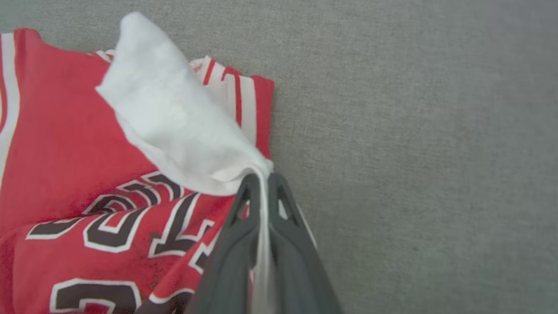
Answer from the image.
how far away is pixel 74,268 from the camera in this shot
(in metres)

0.115 metres

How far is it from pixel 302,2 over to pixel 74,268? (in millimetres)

223 millimetres

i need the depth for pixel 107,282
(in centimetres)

11.5 centimetres

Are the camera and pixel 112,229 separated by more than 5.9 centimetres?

yes

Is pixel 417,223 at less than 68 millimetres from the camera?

no

